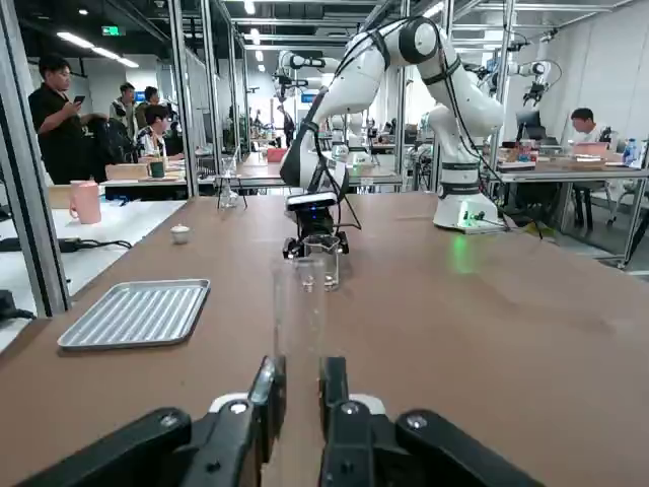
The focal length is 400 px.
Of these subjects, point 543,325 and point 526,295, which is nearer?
point 543,325

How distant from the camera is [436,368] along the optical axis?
54.4 centimetres

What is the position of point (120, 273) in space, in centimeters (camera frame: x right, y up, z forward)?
(-47.8, -5.7, 90.8)

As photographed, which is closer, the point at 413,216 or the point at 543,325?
the point at 543,325

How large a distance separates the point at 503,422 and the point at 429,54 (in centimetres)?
78.8

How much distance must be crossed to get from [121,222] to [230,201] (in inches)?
16.80

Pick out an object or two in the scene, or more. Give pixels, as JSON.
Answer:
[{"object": "thin clear glass test tube", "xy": [296, 304]}]

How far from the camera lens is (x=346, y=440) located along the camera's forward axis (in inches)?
3.59

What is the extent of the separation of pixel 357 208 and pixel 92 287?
3.279ft

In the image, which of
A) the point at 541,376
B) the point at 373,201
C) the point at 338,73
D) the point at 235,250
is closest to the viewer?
the point at 541,376

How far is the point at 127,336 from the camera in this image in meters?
0.626

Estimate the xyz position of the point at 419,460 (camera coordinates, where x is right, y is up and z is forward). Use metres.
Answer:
(0.023, -0.052, 0.096)

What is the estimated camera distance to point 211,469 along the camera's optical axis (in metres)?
0.077

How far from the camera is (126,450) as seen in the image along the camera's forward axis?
0.091m

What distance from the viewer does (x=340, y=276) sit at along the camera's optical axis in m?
0.875

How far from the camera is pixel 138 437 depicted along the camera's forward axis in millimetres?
96

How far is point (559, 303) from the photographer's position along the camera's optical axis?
2.403 feet

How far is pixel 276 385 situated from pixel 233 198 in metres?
1.578
